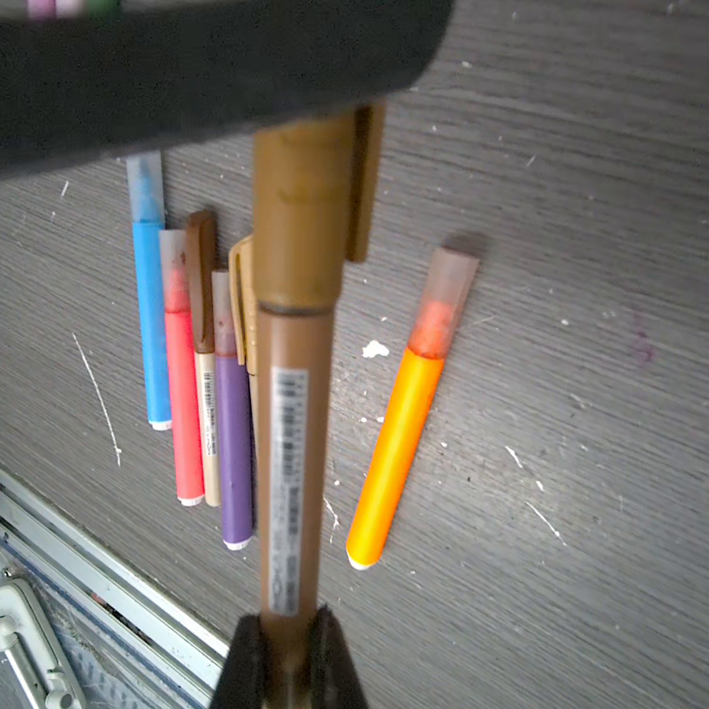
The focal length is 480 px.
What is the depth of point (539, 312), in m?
0.166
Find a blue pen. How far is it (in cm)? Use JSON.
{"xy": [153, 286], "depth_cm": 22.7}
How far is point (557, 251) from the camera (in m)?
0.159
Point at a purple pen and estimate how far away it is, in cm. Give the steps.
Pixel: (234, 382)
Edge pixels: (228, 274), (239, 549)
Size in the image = sqrt((239 - 228)^2 + (549 - 274)^2) = 275 px
Physical size ≈ 13.0 cm
Depth = focal length * physical size / size in the image = 480 * 13.0 / 275 = 22.7 cm
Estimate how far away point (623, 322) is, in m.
0.156
